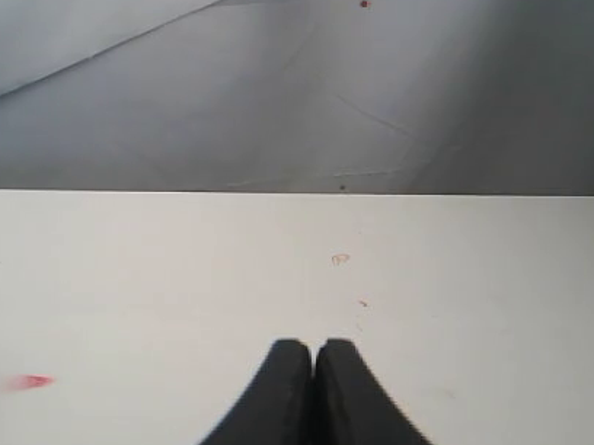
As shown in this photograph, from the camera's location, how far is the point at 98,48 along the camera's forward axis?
932 mm

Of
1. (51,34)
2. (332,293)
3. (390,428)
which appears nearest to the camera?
(390,428)

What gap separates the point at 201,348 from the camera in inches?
18.91

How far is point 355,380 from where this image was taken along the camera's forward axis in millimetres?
100

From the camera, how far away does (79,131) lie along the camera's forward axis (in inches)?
38.66

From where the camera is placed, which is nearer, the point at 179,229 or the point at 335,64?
the point at 179,229

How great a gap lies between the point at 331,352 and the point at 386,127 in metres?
0.91

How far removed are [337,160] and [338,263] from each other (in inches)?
17.58

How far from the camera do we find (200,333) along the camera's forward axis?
0.50m

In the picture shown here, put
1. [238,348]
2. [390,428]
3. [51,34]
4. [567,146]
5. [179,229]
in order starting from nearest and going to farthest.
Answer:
[390,428], [238,348], [179,229], [51,34], [567,146]

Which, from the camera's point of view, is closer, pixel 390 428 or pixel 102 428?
pixel 390 428

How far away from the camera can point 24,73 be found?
94.1 cm

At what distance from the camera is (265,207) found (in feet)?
2.25

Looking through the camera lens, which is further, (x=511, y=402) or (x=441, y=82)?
(x=441, y=82)

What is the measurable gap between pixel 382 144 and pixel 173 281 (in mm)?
520

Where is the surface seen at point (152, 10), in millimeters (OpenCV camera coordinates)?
(-183, -268, 914)

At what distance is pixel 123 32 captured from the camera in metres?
0.92

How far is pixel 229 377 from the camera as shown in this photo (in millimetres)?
453

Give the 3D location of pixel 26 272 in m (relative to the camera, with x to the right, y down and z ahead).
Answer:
(-0.211, 0.039, 0.565)

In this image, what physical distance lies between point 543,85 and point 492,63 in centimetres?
7.8

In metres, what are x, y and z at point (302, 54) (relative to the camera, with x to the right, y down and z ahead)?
(0.007, -0.222, 0.948)

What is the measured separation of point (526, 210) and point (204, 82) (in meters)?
0.47

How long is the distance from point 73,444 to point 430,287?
0.934ft
